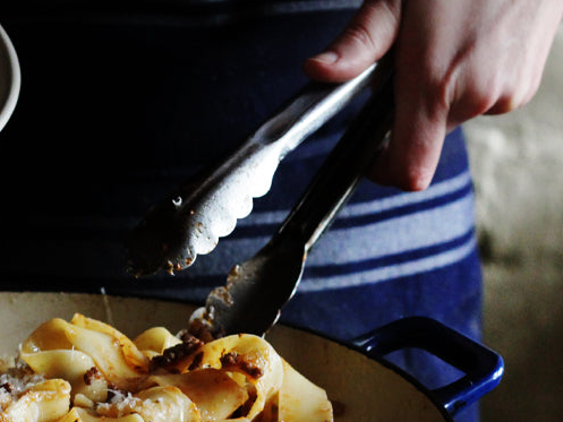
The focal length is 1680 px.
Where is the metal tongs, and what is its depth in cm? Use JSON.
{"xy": [253, 180], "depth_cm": 61.9}
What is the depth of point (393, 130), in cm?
68.5
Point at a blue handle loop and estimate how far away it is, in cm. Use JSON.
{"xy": [448, 352], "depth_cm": 65.7}
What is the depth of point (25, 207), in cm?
83.7
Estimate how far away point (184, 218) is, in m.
0.61
